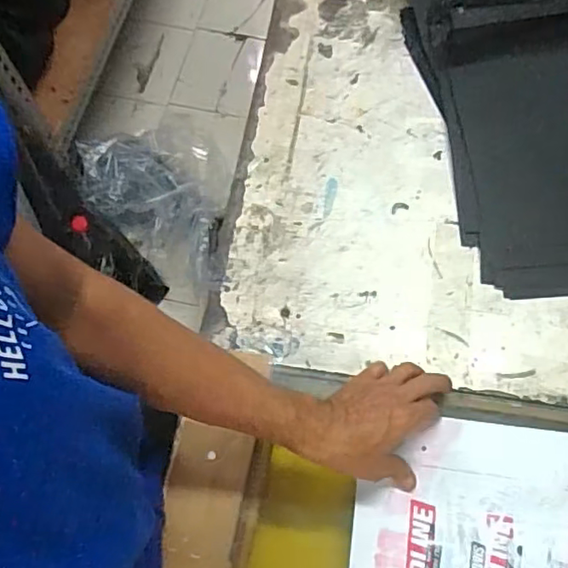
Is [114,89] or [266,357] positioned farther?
[114,89]

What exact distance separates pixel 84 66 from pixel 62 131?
0.584 ft

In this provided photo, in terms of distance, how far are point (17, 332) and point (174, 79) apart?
1.63m

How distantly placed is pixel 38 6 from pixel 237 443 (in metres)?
1.11

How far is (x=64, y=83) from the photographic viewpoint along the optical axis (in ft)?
4.16

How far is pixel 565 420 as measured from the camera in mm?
564

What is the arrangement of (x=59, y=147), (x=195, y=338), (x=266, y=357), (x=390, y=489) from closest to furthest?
(x=195, y=338)
(x=390, y=489)
(x=266, y=357)
(x=59, y=147)

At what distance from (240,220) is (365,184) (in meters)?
0.15

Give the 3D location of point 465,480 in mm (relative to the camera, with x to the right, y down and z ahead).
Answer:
(178, 193, 542)

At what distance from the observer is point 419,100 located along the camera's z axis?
0.73 meters

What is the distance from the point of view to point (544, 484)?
0.54m

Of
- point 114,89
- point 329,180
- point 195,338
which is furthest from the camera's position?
point 114,89

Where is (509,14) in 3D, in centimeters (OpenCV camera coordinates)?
(27.0, -32.0, 69.5)

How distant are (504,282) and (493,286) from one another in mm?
13

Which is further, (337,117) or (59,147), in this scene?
(59,147)

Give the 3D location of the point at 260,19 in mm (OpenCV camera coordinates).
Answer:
(-69, -793, 1787)

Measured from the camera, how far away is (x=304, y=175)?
69.2cm

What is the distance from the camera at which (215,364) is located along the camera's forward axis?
454 mm

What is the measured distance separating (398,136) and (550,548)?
48.5cm

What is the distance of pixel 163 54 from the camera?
1777 millimetres

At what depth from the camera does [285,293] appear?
0.64 meters

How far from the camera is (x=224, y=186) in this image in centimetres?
161.8

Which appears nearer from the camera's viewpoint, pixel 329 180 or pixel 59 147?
pixel 329 180
